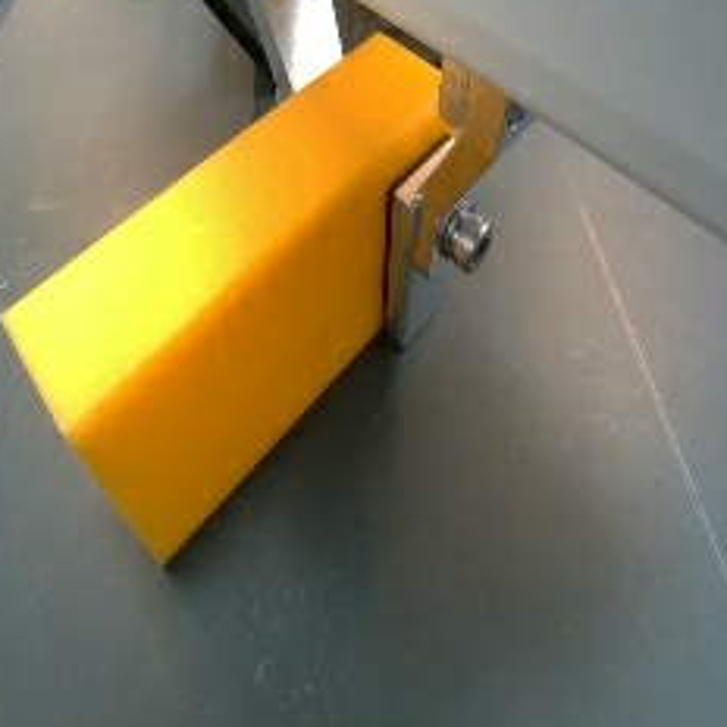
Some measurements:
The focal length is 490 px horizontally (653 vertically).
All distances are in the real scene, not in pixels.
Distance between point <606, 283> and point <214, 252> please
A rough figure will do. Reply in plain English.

About 0.12 metres.

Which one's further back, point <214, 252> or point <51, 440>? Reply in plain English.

Point <51, 440>, I'd say.

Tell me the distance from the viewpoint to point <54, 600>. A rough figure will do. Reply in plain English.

0.11 metres.

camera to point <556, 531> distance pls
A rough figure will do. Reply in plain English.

It's roughly 0.12 metres from the lens.

